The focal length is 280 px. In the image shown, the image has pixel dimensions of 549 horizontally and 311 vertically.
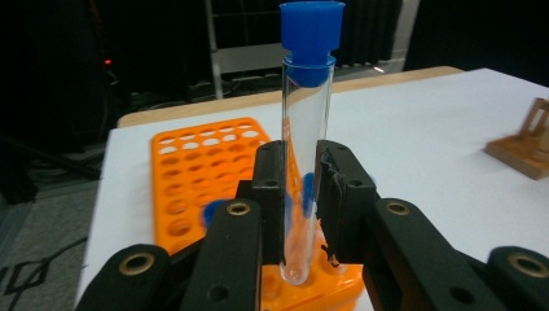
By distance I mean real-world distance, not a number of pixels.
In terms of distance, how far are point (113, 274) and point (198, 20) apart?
2.117 meters

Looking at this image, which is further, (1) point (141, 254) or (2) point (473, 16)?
(2) point (473, 16)

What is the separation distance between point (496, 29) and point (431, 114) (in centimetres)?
98.8

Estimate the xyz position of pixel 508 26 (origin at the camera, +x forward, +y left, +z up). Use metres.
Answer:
(1.063, -0.895, 0.492)

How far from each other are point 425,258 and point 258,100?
20.27 inches

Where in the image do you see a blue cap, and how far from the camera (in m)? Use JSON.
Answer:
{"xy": [311, 31], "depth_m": 0.061}

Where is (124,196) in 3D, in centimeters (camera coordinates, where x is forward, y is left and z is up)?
(30.4, 16.2, -4.4)

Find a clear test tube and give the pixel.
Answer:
[304, 148]

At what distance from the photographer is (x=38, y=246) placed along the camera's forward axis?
98.0 centimetres

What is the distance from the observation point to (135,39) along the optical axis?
5.431ft

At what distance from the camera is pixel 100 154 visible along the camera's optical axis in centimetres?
133.4

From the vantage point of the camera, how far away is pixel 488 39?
44.74 inches

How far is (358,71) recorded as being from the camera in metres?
2.410

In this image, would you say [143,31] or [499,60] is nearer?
[499,60]

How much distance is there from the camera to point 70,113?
1255mm

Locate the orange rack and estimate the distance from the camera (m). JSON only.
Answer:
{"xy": [201, 170], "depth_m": 0.266}

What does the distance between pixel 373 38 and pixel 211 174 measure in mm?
2594

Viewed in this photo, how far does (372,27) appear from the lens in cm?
238.9

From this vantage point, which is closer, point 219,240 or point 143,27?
point 219,240

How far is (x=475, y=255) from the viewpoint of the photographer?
241 millimetres
